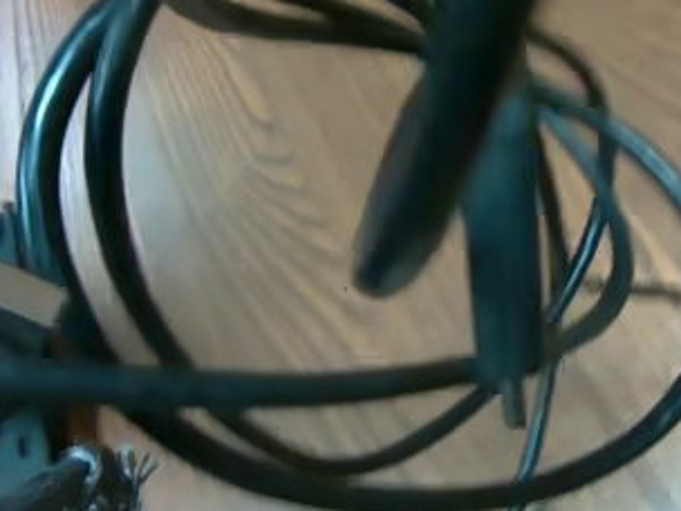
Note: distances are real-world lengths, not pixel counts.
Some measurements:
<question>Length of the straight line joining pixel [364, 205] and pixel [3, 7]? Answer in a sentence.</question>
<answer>That's roughly 495 mm.</answer>
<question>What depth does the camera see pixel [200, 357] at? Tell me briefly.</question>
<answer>Roughly 479 mm from the viewpoint.</answer>
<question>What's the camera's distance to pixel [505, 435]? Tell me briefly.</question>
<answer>377 mm, roughly.</answer>
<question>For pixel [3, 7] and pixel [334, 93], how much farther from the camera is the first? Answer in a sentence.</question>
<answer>Pixel [3, 7] is 229 mm farther back.</answer>
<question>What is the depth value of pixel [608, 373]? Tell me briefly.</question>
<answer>368 mm or so.</answer>
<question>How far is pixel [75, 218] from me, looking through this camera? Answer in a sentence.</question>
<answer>Pixel [75, 218] sits about 579 mm away.</answer>
